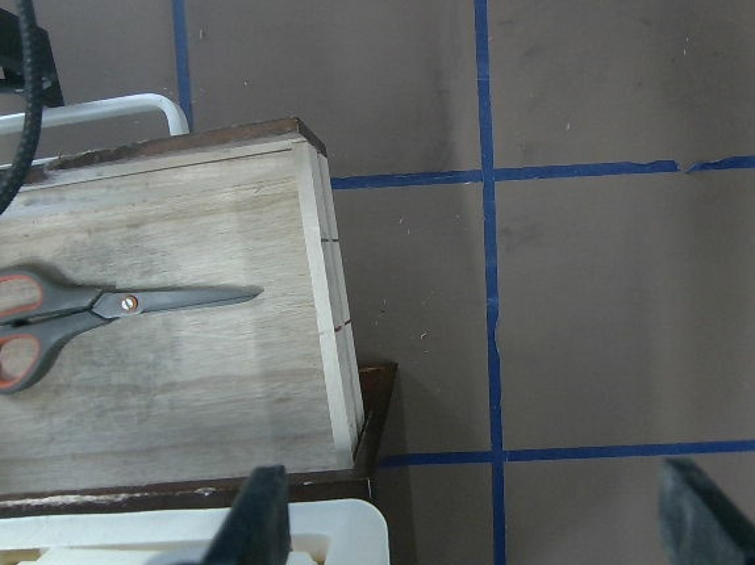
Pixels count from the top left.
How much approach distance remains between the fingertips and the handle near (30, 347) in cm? About 22.2 centimetres.
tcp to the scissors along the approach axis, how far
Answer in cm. About 21.9 centimetres.
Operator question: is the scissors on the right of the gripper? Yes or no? No.
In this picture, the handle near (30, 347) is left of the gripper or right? Left.
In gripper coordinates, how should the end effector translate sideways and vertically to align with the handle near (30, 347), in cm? Left by 26.4 centimetres, down by 2.3 centimetres.
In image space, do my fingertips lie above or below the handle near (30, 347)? Below.
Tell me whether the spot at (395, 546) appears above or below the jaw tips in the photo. Below.
